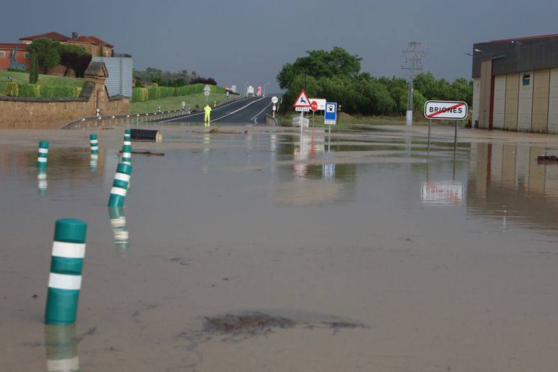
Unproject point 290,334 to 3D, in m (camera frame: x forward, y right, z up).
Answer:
(6.69, 0.09, -1.11)

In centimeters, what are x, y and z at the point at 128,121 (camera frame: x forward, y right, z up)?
(6691, -1119, 481)

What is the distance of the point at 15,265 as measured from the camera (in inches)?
365

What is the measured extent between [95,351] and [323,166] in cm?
1822

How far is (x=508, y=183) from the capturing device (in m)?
19.7

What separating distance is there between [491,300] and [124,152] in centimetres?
1332

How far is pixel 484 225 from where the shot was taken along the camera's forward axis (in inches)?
500

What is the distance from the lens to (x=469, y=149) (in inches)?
1410

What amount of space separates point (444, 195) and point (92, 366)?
38.6ft

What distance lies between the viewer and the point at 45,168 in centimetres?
2085

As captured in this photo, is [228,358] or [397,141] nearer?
[228,358]

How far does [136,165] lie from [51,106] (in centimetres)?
3632

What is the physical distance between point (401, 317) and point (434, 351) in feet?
3.28

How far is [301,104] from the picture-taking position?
178 feet

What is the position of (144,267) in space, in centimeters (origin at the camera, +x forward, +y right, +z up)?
(926, -139, -84)

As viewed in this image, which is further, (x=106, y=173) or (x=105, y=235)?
(x=106, y=173)

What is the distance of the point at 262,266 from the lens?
9408mm

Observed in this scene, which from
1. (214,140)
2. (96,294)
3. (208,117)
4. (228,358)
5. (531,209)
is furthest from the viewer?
(208,117)

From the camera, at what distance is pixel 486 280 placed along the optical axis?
28.8ft

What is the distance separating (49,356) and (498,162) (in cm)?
2330

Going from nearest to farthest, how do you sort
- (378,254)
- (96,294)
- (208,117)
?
(96,294) < (378,254) < (208,117)

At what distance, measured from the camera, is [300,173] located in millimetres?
21676
